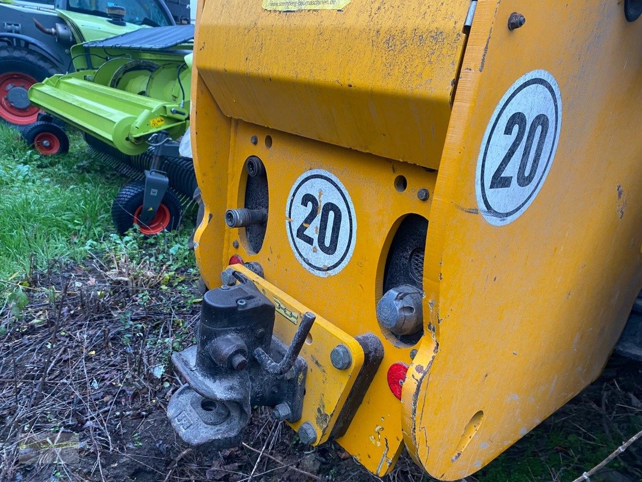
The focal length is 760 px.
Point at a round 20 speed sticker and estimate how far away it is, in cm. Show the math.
Position in the image: (518, 147)
Edge pixels: (493, 224), (543, 70)
Apparent span = sqrt((543 - 493)^2 + (224 - 70)^2) = 162 px
Physical span: about 20.7 cm
Depth = focal length * physical span / apparent span = 760 * 20.7 / 162 = 97.1 cm
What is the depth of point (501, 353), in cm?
106.7
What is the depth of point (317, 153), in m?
1.18
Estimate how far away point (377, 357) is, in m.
1.12
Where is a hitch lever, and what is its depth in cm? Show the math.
Position in the image: (291, 349)
Edge pixels: (266, 371), (316, 316)
Apparent span = sqrt((316 - 266)^2 + (371 - 316)^2) = 74 px
Physical span: about 10.8 cm
Depth = focal length * physical span / apparent span = 760 * 10.8 / 74 = 110.9 cm
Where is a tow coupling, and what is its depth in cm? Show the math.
Position in the image: (268, 365)
Edge pixels: (173, 363), (377, 367)
Apparent span = sqrt((377 - 173)^2 + (367 - 363)^2) = 204 px
Physical span: about 30.8 cm
Depth = focal length * physical span / apparent span = 760 * 30.8 / 204 = 114.7 cm
